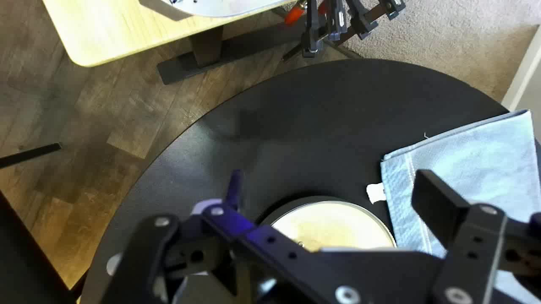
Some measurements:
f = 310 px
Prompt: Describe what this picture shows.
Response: A black robotic gripper hovers over a round black table holding a folded light blue cloth and a round, pale-topped object, with wood flooring, carpet and another table nearby.

Prompt: I want to know how far the point at pixel column 338, row 223 is from the camera. (Unit: centimetres) Digits only.
Response: 56.0

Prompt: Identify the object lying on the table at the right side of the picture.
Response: It is a folded light blue cloth.

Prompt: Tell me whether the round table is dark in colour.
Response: Yes, it is black.

